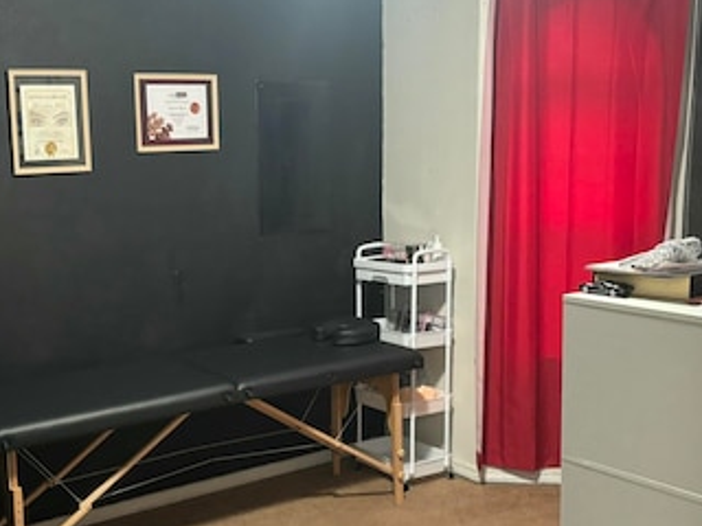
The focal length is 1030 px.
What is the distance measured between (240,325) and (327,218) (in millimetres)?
624

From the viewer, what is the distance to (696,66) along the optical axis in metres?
3.91

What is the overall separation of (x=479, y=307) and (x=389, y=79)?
3.57 ft

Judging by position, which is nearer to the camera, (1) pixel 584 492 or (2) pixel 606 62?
(1) pixel 584 492

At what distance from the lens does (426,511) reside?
13.2 feet

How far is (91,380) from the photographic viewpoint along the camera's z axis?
11.9ft

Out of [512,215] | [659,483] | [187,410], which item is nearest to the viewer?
[659,483]

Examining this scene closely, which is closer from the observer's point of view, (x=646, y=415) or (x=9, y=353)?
(x=646, y=415)

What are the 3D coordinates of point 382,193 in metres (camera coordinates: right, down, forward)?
(0.14, -0.31, 4.64)

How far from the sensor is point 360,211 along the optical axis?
15.1 feet

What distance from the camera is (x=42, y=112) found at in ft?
12.0

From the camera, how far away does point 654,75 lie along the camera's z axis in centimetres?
400

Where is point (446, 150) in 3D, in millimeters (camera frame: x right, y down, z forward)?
(399, -474, 4341)

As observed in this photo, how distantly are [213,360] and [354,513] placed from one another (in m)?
0.82

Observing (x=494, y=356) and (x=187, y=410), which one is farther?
(x=494, y=356)

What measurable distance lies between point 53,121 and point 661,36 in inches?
90.8

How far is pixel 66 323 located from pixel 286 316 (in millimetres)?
977

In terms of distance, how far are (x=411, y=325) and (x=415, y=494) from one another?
0.69 meters

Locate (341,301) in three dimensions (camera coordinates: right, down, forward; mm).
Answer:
(-46, 171, 4562)

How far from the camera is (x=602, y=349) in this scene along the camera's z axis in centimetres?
216

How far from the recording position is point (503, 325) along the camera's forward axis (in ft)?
13.9

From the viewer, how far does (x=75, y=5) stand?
12.2ft

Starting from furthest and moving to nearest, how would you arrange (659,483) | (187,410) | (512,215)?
(512,215) > (187,410) > (659,483)
